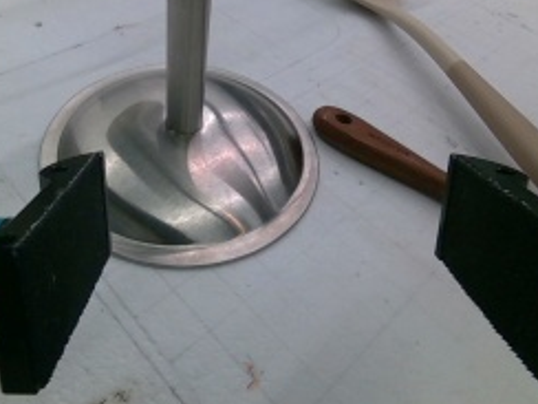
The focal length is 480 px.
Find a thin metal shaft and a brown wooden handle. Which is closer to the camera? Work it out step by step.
Thin metal shaft: pixel (179, 87), depth: about 22.5 cm
Brown wooden handle: pixel (342, 129), depth: about 26.7 cm
Compare the depths: 22.5 < 26.7
Closer: thin metal shaft
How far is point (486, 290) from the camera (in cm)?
8.8
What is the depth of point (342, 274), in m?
0.22
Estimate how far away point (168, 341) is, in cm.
19.1
